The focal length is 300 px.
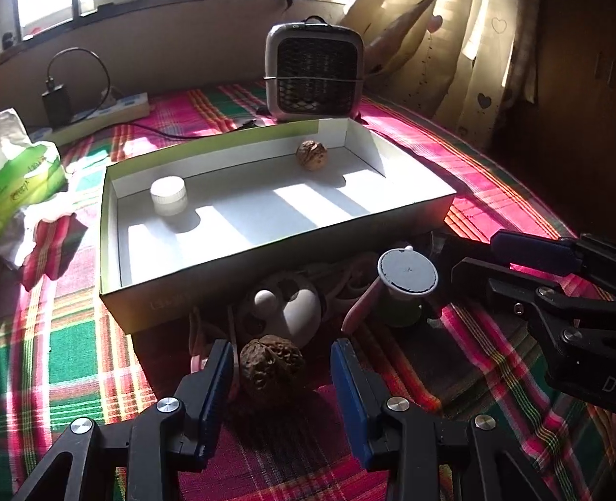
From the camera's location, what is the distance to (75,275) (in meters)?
0.16

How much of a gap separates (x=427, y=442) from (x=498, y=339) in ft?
0.45

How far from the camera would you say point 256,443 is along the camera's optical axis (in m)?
0.11

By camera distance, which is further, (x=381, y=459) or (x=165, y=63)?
(x=165, y=63)

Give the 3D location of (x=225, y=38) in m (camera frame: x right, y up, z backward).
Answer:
(-0.159, 0.449, -0.494)

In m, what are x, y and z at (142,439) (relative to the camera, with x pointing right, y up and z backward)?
(-0.041, -0.047, -0.055)

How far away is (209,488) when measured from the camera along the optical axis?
92 millimetres

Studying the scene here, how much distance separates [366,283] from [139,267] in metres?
0.14

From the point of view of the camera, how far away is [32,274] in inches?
6.17

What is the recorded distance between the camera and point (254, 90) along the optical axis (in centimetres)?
48.9

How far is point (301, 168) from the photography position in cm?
27.0

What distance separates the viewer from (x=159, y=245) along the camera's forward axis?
0.610ft

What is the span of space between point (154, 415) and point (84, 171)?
1.043 ft

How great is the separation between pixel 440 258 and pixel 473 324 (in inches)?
1.91

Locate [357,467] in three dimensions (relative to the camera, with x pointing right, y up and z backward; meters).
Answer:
(0.024, -0.095, -0.106)

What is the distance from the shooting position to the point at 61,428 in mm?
92

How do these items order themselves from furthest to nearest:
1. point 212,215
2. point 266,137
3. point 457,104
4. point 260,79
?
1. point 457,104
2. point 260,79
3. point 266,137
4. point 212,215

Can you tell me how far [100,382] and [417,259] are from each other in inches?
7.26

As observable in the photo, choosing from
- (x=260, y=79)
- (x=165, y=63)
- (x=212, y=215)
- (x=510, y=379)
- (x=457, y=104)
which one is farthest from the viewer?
(x=457, y=104)

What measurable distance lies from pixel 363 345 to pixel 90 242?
20.6 cm

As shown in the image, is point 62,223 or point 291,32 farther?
point 291,32

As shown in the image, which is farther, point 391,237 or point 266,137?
point 266,137

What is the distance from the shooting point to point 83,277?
16.2 cm
